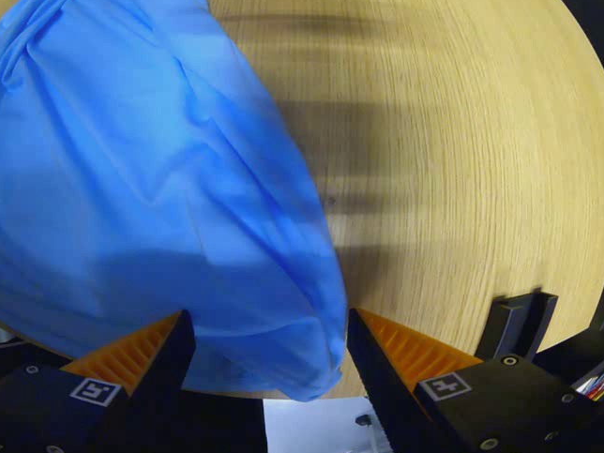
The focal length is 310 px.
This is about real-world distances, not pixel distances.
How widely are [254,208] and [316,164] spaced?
0.039m

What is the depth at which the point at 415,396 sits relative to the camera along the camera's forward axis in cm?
7.7

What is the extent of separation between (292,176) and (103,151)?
10.3cm

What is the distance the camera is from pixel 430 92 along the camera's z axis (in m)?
0.145

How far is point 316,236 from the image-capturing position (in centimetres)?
13.9

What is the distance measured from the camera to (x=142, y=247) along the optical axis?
0.448 ft

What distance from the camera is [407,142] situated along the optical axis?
14.5cm

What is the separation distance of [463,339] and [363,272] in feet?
0.294

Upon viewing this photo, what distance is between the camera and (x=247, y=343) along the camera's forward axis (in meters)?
0.144

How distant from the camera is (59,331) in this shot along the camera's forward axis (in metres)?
0.137

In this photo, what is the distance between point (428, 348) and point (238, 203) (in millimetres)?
112

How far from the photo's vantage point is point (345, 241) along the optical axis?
0.146 meters

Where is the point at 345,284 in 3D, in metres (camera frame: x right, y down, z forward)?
(0.022, 0.033, 0.148)

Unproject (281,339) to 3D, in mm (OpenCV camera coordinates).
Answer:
(-8, 66, 143)

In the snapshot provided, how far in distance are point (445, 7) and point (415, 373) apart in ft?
0.829

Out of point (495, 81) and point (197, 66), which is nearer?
point (197, 66)

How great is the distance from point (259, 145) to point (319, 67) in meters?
0.064

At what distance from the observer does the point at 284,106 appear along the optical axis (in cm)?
14.1

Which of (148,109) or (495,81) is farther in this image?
(495,81)

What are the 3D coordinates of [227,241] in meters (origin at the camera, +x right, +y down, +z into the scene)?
(-0.035, 0.008, 0.137)

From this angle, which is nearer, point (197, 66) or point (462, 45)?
point (197, 66)
